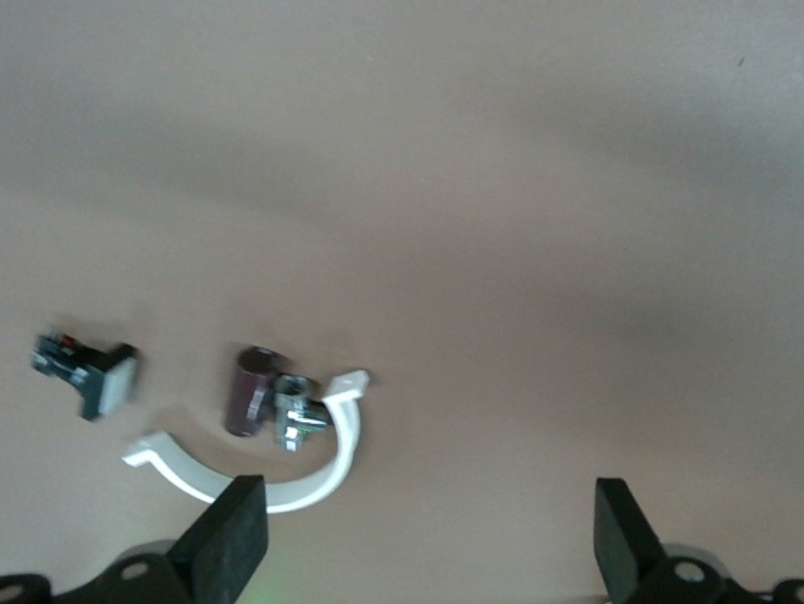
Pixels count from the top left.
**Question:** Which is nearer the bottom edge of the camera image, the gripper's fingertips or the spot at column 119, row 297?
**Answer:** the gripper's fingertips

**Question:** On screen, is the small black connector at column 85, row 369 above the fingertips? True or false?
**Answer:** true

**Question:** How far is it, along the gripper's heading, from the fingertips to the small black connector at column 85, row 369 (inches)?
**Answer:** 8.5 in

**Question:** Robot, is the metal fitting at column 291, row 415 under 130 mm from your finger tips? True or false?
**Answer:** false

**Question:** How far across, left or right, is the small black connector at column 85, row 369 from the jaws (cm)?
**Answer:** left 25.2 cm

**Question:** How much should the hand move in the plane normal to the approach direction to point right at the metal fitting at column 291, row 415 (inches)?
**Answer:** left 4.5 in, down 1.7 in

